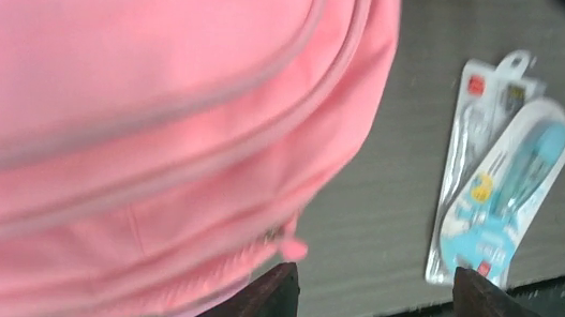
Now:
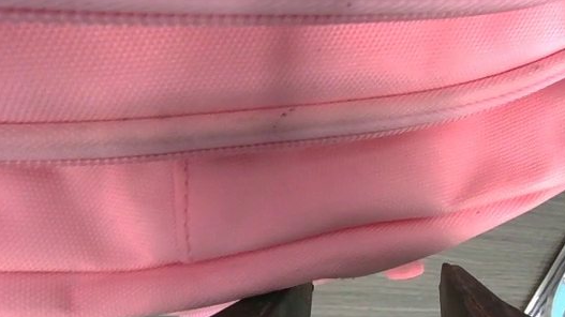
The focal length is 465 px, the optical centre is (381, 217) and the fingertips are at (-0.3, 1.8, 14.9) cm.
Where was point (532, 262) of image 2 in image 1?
[418, 231]
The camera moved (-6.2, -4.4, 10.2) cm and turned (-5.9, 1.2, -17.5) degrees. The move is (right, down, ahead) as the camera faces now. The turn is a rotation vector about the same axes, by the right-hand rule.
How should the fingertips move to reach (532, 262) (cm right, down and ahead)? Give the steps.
Same point in image 1: (418, 231)
Lens distortion: small
Without the rotation = (418, 231) rotated by (5.9, -1.2, 17.5) degrees = (410, 193)
Parallax in x = 410 - 532 = -122 px
Pixels from centre = 410 - 381 = 29 px
Depth = (focal length * move right - pixels from centre * move ahead) / parallax = (465 * (-6.2) - 29 * 10.2) / (-122) = (-2883 - 295.8) / (-122) = -3178.8 / (-122) = 26.1 cm
Right of the camera = (x - centre x) * depth / focal length = (532 - 381) * 26.1 / 465 = 8.5 cm
Down from the camera = (y - centre y) * depth / focal length = (262 - 217) * 26.1 / 465 = 2.5 cm
From the fingertips = (right, down, depth) - fingertips = (8.5, 2.5, 26.1) - (-0.3, 1.8, 14.9) = (8.8, 0.7, 11.2) cm
Would closing now pinch that exact spot? no
